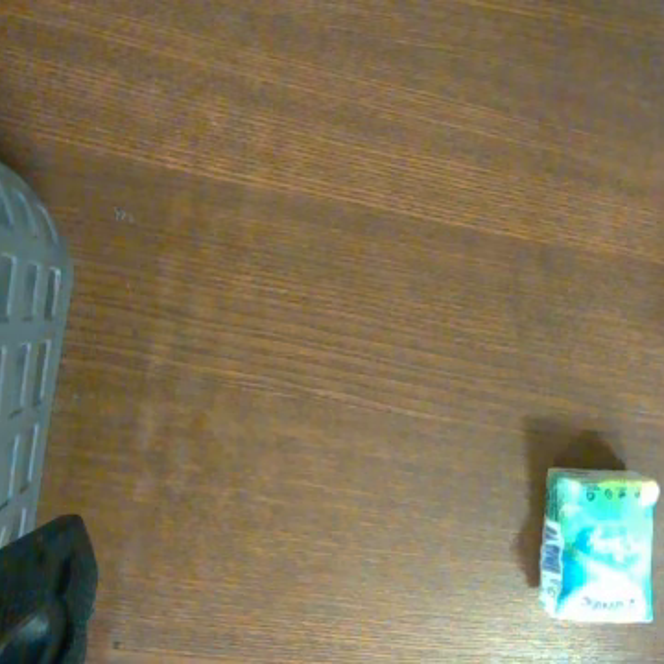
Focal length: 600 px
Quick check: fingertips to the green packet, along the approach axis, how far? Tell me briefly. 0.155 meters more.
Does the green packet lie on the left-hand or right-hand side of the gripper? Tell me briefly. Easy: right.
